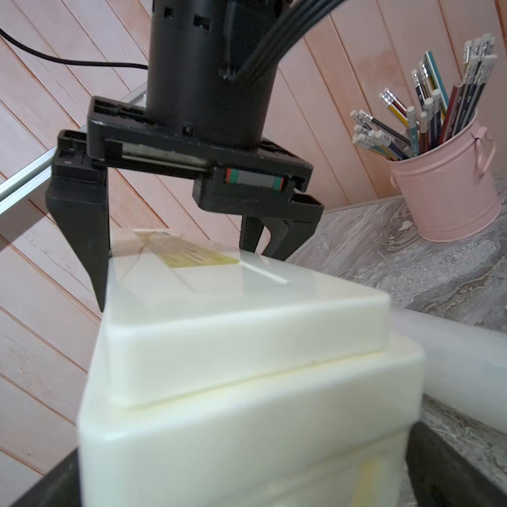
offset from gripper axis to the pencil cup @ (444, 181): right: 19.9 centimeters and up: 2.4 centimeters
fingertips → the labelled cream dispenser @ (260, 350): 4.8 centimeters
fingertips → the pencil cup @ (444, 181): 32.8 centimeters
